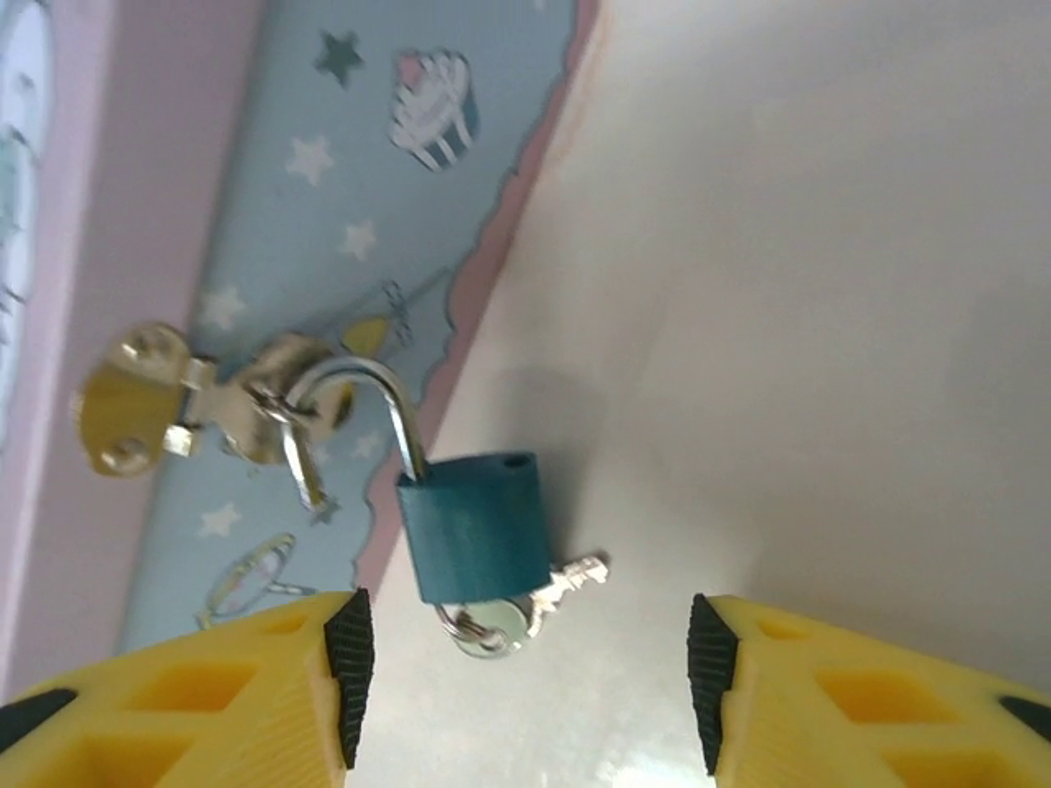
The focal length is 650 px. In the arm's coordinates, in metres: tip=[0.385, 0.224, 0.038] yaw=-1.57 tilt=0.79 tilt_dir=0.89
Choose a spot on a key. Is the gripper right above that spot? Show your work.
Key: pixel (559, 583)
Where the gripper would land: (617, 585)
Gap right in the image ≈ -0.012 m
Gap up in the image ≈ -0.001 m
Image right, in the arm's axes = (cos(yaw), sin(yaw)) = (cos(-1.57), sin(-1.57)) = (0.001, -1.000)
Image up, in the arm's axes = (-sin(yaw), cos(yaw)) = (1.000, 0.001)
Move = gap right × image right + gap up × image up = -0.012 × (0.001, -1.000) + (-0.001) × (1.000, 0.001) = (-0.001, 0.012) m
New position = tip + move = (0.385, 0.224) + (-0.001, 0.012) = (0.384, 0.236) m
Length of the move = √((-0.001)² + 0.012²) = 0.012 m
Lined up (within 0.02 m)? 0.012 < 0.02, so yes
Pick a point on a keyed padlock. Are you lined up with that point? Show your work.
Keyed padlock: pixel (473, 529)
Where the gripper would land: (617, 585)
Gap right in the image ≈ -0.016 m
Gap up in the image ≈ 0.011 m
Image right, in the arm's axes = (cos(yaw), sin(yaw)) = (cos(-1.57), sin(-1.57)) = (0.001, -1.000)
Image up, in the arm's axes = (-sin(yaw), cos(yaw)) = (1.000, 0.001)
Move = gap right × image right + gap up × image up = -0.016 × (0.001, -1.000) + 0.011 × (1.000, 0.001) = (0.011, 0.016) m
New position = tip + move = (0.385, 0.224) + (0.011, 0.016) = (0.396, 0.240) m
Length of the move = √(0.011² + 0.016²) = 0.019 m
Lined up (within 0.02 m)? 0.019 < 0.02, so yes
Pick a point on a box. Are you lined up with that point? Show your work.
Box: pixel (312, 247)
Where the gripper would land: (617, 585)
Gap right in the image ≈ -0.025 m
Gap up in the image ≈ 0.055 m
Image right, in the arm's axes = (cos(yaw), sin(yaw)) = (cos(-1.57), sin(-1.57)) = (0.001, -1.000)
Image up, in the arm's axes = (-sin(yaw), cos(yaw)) = (1.000, 0.001)
Move = gap right × image right + gap up × image up = -0.025 × (0.001, -1.000) + 0.055 × (1.000, 0.001) = (0.055, 0.025) m
New position = tip + move = (0.385, 0.224) + (0.055, 0.025) = (0.440, 0.249) m
Length of the move = √(0.055² + 0.025²) = 0.060 m
Lined up (within 0.02 m)? 0.060 ≥ 0.02, so no
